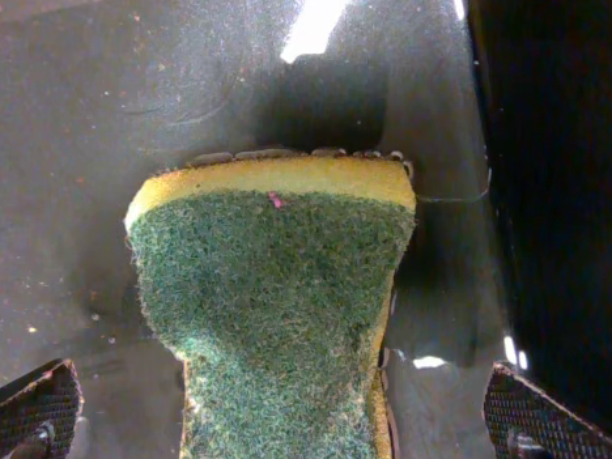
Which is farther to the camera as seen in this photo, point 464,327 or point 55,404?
point 464,327

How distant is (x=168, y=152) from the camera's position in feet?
0.319

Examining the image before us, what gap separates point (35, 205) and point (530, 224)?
0.115 metres

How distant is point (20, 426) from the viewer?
7.2 centimetres

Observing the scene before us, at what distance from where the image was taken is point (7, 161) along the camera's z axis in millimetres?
98

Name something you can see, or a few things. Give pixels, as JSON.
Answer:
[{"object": "green-and-yellow sponge", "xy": [272, 319]}]

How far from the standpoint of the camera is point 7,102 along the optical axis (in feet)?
0.311

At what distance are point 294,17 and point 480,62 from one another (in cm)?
4.0

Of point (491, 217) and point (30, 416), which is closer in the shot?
point (30, 416)

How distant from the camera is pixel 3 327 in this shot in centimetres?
11.0

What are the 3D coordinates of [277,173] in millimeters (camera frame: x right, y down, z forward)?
(-6, -11, 85)

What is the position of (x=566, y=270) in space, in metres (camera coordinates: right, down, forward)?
(0.051, 0.008, 0.086)

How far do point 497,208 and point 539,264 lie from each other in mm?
15

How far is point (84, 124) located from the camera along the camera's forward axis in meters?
0.096

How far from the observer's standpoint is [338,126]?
95 millimetres

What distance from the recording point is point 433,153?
97mm

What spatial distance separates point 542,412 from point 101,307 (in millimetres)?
102
